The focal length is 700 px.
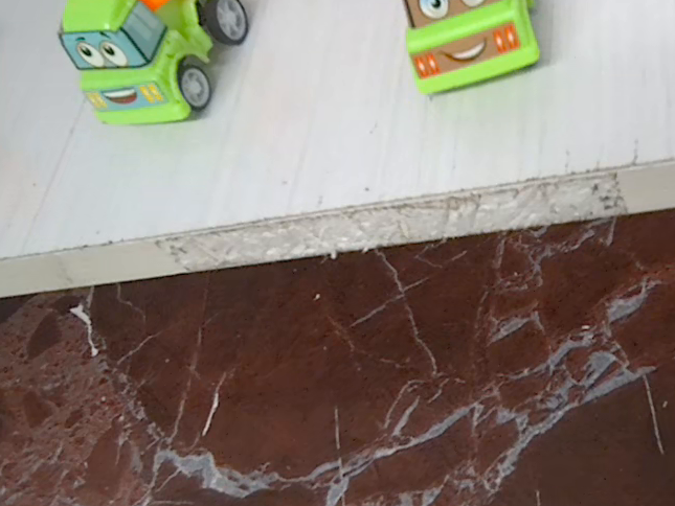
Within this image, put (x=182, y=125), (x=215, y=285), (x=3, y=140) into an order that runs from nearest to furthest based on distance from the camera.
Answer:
1. (x=182, y=125)
2. (x=3, y=140)
3. (x=215, y=285)

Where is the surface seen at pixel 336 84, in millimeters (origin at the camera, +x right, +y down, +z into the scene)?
(2, -41, 196)

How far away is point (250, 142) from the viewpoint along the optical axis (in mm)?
200

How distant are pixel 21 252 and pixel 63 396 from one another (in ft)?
0.270

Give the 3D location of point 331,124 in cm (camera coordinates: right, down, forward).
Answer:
(0.0, -3.0, 18.9)

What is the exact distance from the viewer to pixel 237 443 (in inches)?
9.36

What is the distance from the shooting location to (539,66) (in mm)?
166

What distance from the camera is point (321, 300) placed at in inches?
9.89

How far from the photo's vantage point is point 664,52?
15.0 cm

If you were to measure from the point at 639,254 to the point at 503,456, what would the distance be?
7.0 centimetres

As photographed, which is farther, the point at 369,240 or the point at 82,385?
the point at 82,385

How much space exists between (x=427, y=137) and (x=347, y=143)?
0.021 meters

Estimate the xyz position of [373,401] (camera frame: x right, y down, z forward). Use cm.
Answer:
(1.2, 4.3, 22.1)

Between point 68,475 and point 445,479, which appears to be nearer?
point 445,479

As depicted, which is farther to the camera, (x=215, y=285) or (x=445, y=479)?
(x=215, y=285)

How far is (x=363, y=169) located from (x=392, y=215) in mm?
14

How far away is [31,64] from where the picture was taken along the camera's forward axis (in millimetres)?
269

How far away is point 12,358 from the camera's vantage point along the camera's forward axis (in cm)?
30.9

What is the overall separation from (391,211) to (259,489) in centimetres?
10.1

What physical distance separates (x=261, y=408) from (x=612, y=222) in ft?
0.409

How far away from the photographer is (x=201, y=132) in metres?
0.211

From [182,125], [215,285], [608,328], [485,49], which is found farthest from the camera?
[215,285]

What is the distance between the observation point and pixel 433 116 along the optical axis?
0.571 feet
